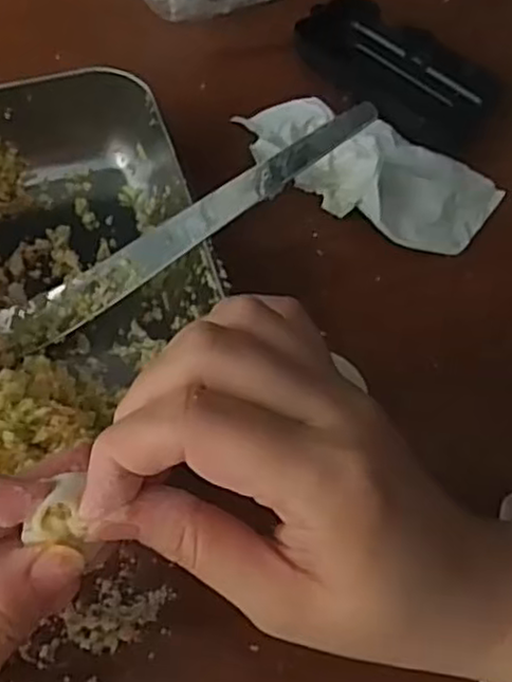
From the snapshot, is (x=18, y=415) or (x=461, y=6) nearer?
(x=18, y=415)

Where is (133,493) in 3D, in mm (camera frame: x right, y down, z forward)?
(-33, 42, 205)

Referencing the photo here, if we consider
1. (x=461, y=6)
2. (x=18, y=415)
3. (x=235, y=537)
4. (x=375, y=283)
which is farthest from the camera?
(x=461, y=6)

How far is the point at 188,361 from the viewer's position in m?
0.201

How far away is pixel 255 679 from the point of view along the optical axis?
27.1 cm

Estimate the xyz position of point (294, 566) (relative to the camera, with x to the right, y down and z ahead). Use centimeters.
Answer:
(1.1, 6.3, 21.2)

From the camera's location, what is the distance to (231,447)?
0.618ft

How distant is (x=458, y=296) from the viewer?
0.354 m

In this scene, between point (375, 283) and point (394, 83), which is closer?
point (375, 283)

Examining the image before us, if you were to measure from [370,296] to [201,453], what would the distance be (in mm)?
180

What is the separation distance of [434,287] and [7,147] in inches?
8.57

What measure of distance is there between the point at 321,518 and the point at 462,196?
0.229 metres

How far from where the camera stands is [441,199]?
36.1 centimetres

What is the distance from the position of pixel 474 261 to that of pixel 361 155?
0.250 ft

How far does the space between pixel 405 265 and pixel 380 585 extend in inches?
7.44

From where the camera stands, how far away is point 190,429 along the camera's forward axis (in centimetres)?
18.8

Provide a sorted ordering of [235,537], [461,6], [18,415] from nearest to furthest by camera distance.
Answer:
[235,537], [18,415], [461,6]

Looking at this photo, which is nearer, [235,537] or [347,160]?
[235,537]

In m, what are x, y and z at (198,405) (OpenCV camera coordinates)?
(-0.015, 0.016, 0.190)

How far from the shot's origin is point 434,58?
0.405 m

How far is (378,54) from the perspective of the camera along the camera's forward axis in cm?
40.9

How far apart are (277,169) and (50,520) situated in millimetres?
161

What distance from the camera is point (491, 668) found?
220mm
